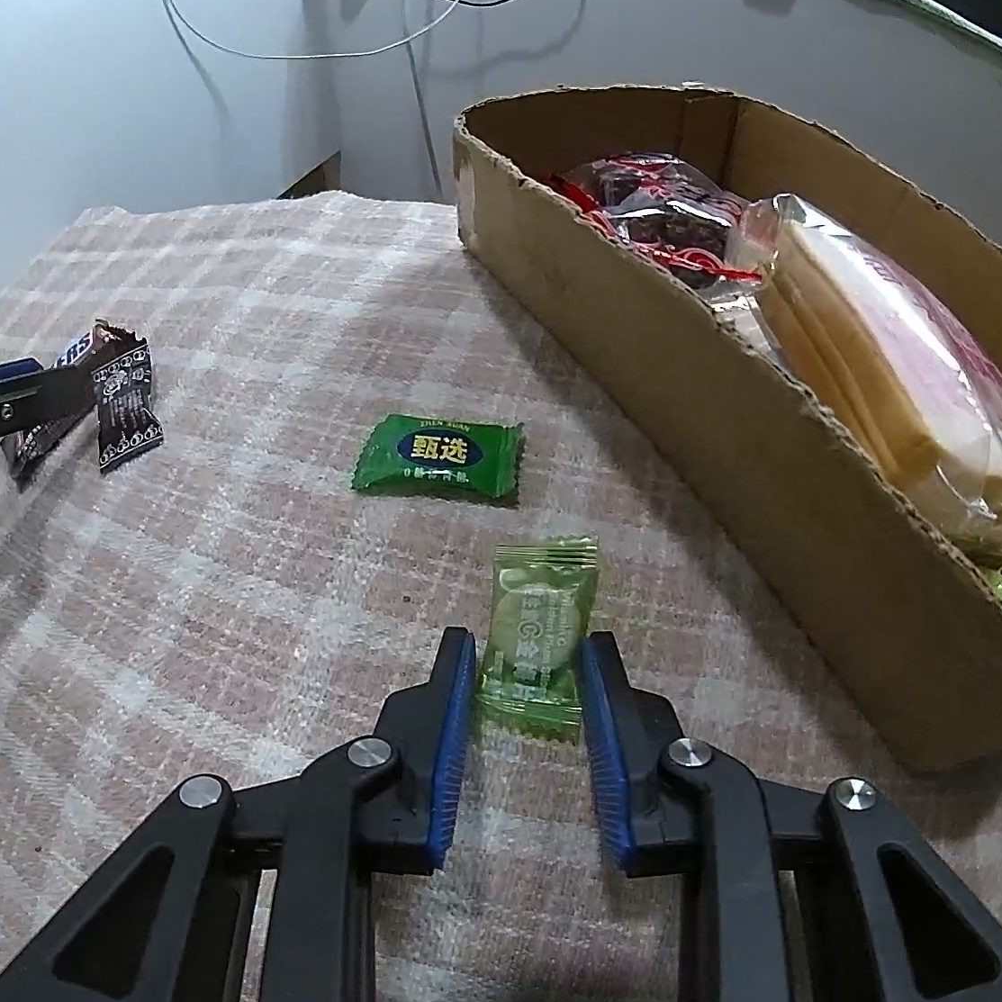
(1) Suppose the picture is rotated 270 degrees clockwise. Is the box located at (950, 679) then in the top or bottom half?
[A] bottom
[B] top
Solution: [B]
(2) Moving sideways, through which edge could the box located at (950, 679) leave the frame after the shorter trip: left or right?
[A] right
[B] left
Solution: [A]
